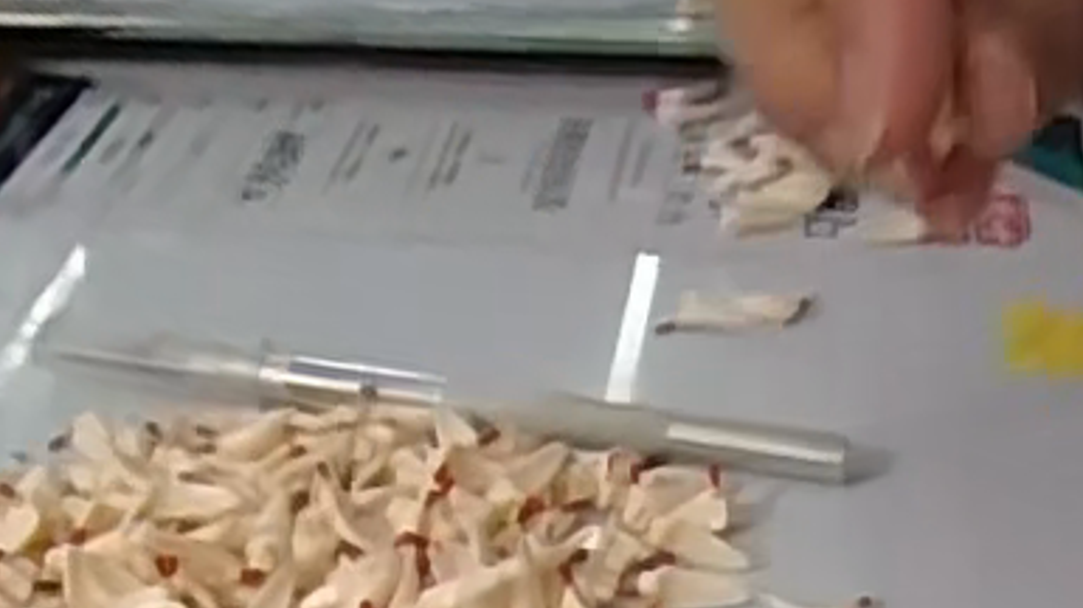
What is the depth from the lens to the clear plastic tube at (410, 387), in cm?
28.8
